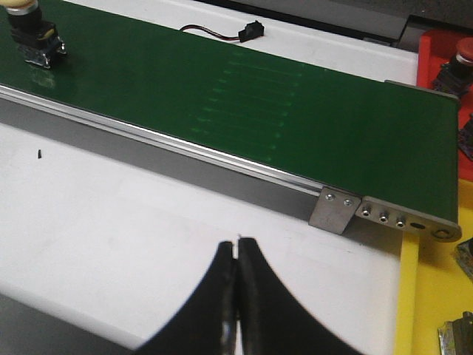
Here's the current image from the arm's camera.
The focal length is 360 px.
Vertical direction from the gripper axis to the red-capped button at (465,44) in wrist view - Up.
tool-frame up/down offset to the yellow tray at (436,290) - Down by 14.7 cm.
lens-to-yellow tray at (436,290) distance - 33.0 cm.
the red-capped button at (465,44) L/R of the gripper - Right.
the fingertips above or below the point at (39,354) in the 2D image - Above.
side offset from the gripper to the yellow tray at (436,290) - Right by 17.7 cm.
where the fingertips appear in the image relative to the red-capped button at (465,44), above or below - Below.
